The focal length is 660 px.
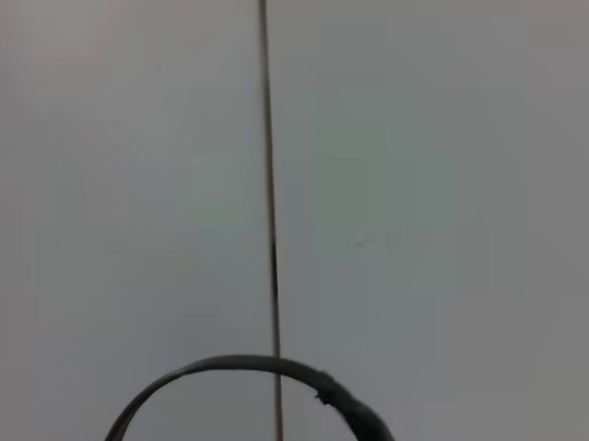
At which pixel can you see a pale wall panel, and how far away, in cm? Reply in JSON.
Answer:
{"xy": [458, 166], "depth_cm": 49.8}

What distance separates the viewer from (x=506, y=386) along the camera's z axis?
48.0 cm

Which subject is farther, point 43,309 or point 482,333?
point 43,309

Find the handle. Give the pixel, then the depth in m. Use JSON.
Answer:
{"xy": [243, 362], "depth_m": 0.532}

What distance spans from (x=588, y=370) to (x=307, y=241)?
0.743ft

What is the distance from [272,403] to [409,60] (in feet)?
0.951

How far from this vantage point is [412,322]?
1.658ft

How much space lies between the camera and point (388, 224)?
1.685ft

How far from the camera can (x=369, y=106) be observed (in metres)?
0.519

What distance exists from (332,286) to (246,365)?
0.093 meters

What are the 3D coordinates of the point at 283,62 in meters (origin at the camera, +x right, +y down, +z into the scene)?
(-0.009, -0.128, 0.534)

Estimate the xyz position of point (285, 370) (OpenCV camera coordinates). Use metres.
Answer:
(-0.007, 0.119, 0.525)

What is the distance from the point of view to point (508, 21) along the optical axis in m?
0.491

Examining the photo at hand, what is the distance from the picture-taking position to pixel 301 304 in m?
0.526

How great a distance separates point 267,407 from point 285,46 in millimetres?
289

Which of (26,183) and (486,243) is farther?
(26,183)

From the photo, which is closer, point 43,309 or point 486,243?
point 486,243

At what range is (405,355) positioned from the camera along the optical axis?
1.662ft

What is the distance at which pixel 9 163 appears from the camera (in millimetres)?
572
